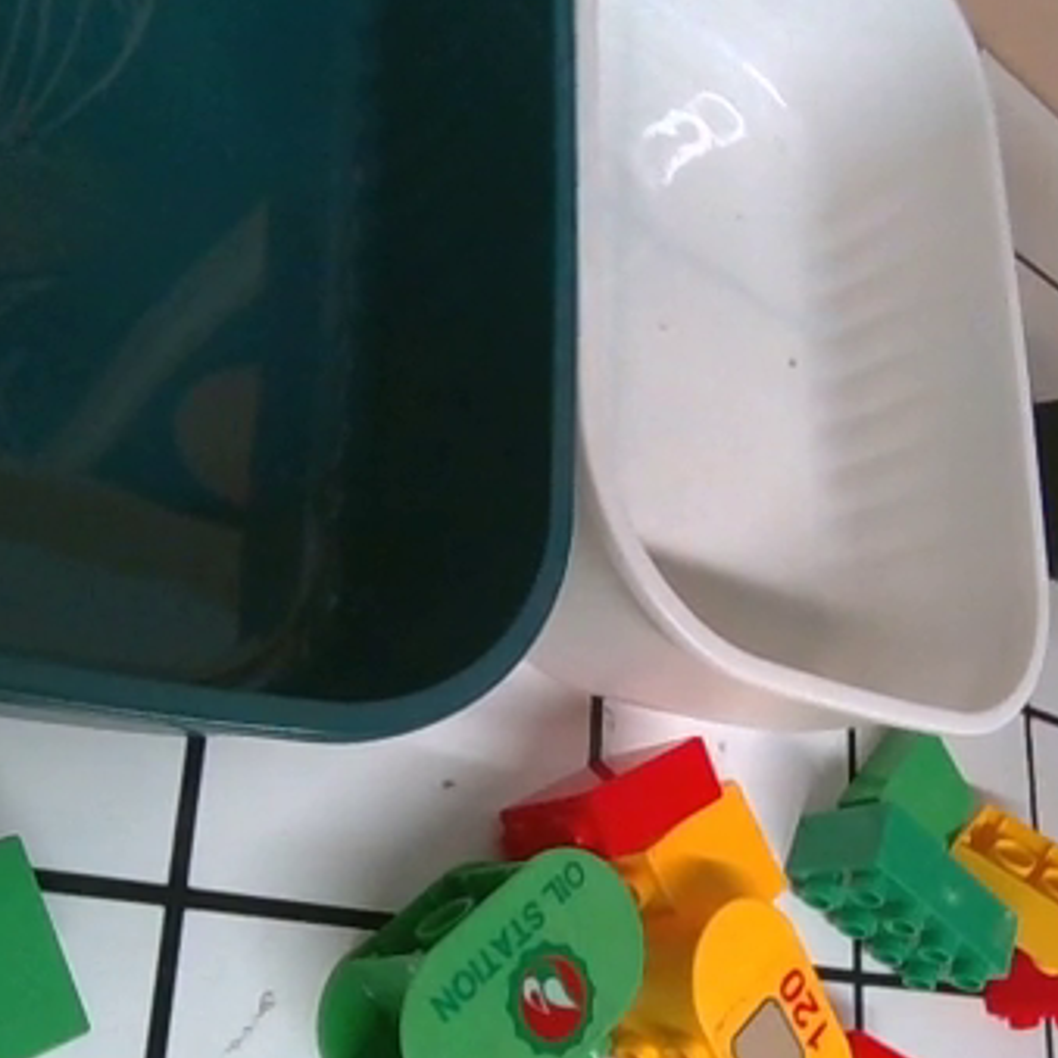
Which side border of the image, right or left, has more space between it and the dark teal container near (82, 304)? right
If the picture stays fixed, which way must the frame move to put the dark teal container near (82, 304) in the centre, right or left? left
